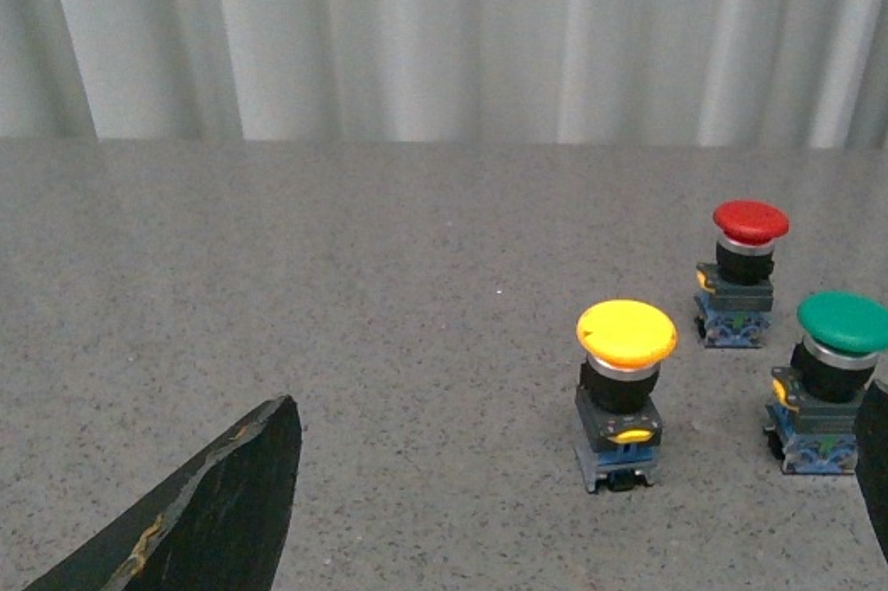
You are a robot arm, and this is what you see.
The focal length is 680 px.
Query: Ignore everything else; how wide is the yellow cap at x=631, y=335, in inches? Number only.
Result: 1.5
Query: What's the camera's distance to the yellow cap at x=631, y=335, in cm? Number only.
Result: 25.9
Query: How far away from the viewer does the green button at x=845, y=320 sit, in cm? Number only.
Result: 27.0
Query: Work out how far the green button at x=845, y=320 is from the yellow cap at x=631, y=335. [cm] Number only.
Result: 8.9
